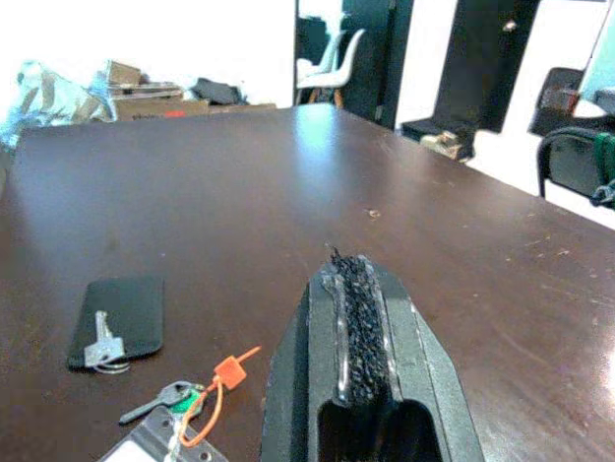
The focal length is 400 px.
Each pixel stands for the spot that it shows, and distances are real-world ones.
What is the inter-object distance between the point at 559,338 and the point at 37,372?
38.9 cm

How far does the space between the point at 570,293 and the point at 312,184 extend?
1.101ft

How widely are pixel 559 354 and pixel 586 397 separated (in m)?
0.039

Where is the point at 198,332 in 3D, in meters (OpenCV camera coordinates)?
(-0.085, 0.079, 0.313)

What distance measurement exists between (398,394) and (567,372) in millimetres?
289

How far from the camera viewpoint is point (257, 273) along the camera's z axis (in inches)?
15.09

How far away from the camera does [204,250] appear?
416 mm

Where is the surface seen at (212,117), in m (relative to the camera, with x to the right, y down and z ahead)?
(-0.211, -0.250, 0.883)

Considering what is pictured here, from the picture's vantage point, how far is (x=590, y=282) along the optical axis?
385 millimetres

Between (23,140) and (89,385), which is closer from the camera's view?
(89,385)

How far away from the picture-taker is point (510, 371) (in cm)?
28.7

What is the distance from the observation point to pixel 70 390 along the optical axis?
26.4cm

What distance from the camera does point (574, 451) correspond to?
23.6cm

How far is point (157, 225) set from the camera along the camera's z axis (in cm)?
46.1

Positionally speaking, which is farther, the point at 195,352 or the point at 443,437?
the point at 195,352

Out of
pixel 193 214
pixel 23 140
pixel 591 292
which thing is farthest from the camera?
pixel 23 140

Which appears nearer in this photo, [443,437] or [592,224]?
[443,437]

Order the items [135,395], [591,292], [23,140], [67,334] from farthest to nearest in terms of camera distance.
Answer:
[23,140]
[591,292]
[67,334]
[135,395]

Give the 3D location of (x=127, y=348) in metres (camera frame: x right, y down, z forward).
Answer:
(-0.132, 0.086, 0.294)

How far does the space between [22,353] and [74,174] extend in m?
0.360

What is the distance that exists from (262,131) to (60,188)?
0.391 metres

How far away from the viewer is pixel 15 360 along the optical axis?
0.933ft

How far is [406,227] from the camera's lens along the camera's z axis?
0.472 meters
